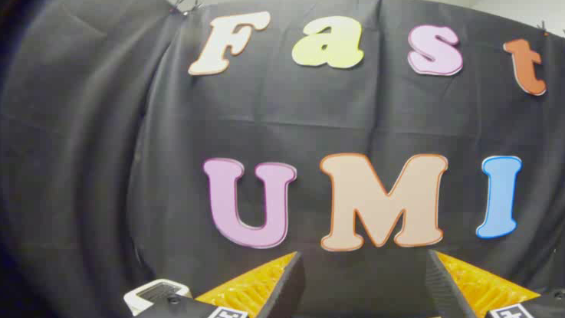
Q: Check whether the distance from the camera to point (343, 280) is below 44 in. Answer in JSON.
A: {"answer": true}
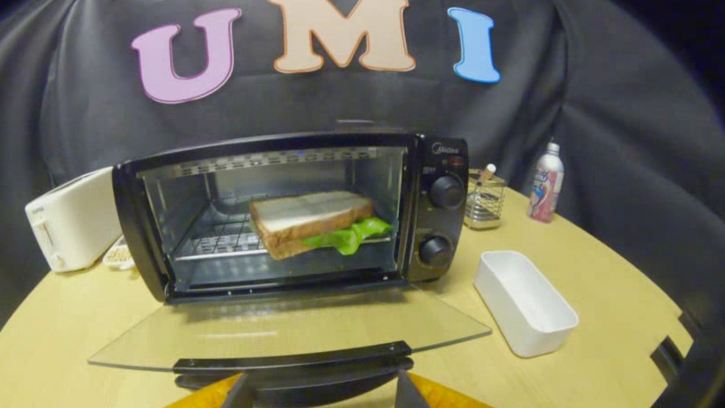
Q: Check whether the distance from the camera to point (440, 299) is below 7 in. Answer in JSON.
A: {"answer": false}
